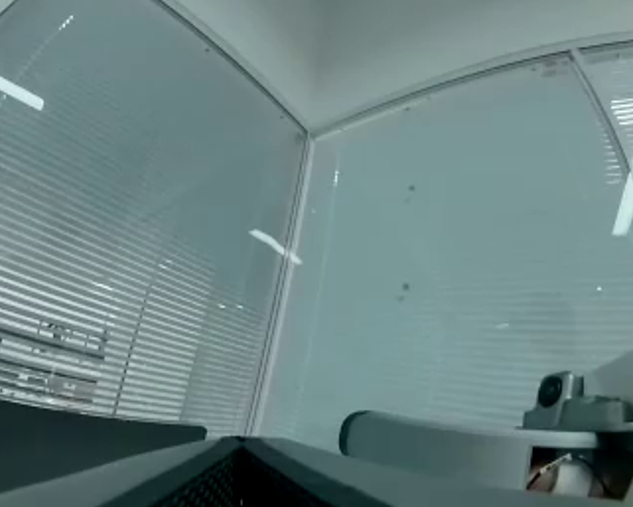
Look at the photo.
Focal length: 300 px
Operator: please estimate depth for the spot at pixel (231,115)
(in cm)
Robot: 112.1
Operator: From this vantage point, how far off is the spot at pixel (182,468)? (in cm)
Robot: 6.3
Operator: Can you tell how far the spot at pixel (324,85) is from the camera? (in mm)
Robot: 1707
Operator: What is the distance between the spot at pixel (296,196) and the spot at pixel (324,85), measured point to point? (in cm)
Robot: 80.9
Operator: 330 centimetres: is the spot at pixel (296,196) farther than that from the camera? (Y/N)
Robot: N
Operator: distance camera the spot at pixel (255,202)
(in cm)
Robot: 117.2
